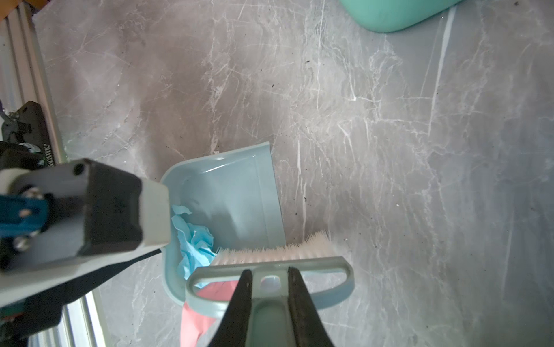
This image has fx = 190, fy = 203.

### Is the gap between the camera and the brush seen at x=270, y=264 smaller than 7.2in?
Yes

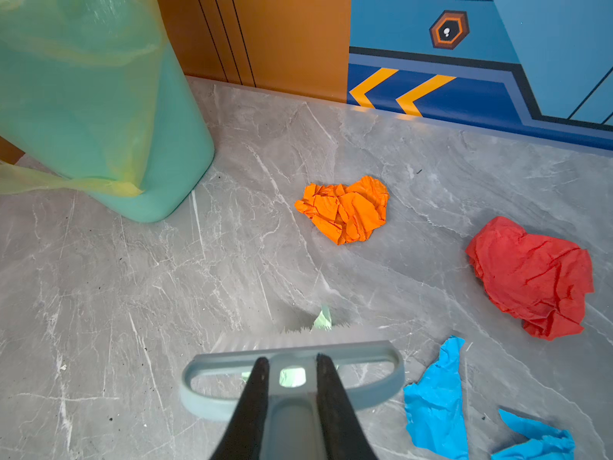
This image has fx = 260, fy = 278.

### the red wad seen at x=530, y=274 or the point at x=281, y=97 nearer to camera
red wad seen at x=530, y=274

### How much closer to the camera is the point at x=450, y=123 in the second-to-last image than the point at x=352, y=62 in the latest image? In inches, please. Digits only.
10.2

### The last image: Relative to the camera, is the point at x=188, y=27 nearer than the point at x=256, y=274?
No

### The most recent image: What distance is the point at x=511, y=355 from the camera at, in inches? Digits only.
10.9

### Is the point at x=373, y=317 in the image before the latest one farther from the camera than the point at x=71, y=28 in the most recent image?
No

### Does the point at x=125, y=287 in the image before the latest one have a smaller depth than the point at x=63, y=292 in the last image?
Yes

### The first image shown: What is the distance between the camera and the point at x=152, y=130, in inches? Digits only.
9.6

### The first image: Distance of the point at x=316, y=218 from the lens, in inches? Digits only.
7.2

